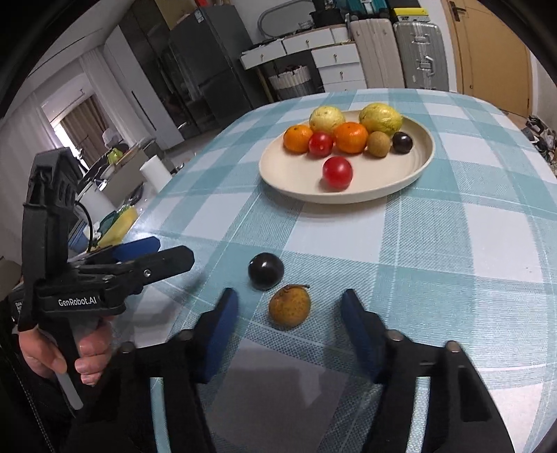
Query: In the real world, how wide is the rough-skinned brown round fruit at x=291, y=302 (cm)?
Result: 2.5cm
